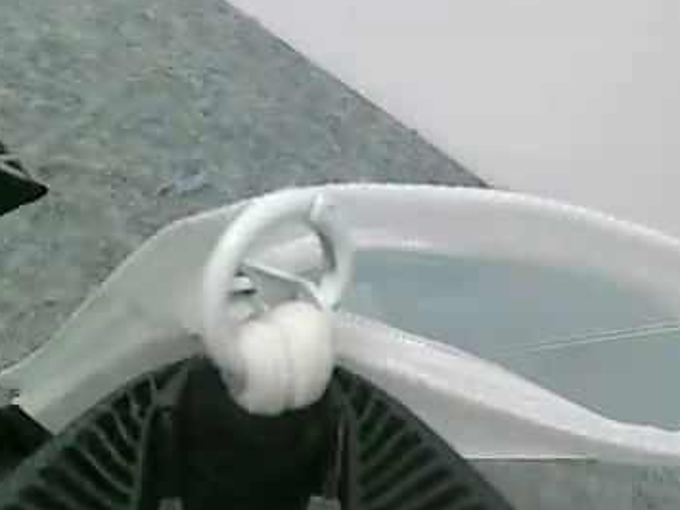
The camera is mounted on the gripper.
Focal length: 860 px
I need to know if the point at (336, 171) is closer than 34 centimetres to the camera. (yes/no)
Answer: No
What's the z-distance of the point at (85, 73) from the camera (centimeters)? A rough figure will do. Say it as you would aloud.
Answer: Forty-three centimetres
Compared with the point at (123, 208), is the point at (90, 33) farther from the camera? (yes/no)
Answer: Yes
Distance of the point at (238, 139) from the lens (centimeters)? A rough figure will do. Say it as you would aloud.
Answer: Forty-five centimetres
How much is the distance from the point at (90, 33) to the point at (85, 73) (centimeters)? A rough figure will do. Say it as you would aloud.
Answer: Four centimetres
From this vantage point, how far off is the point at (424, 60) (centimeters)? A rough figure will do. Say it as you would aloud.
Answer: Fifty centimetres
